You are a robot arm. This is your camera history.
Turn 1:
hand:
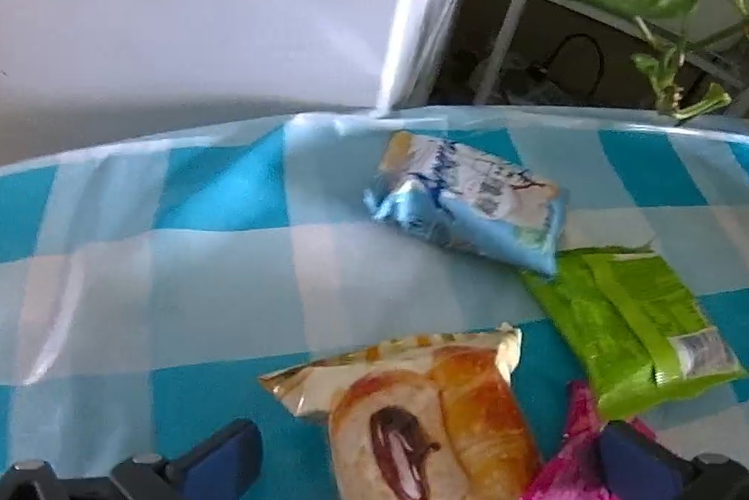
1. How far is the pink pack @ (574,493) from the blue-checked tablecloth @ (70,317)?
about 6.9 in
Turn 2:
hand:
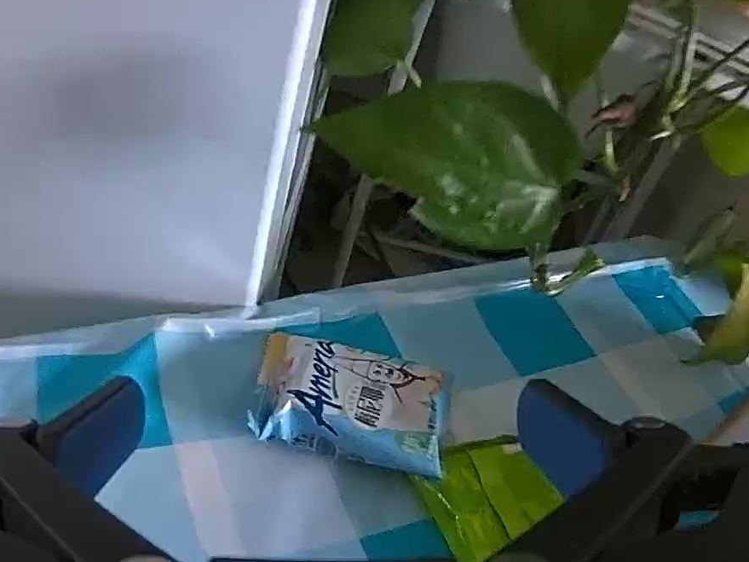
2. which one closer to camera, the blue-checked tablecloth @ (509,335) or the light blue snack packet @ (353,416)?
the light blue snack packet
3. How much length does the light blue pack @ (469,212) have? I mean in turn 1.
about 3.0 in
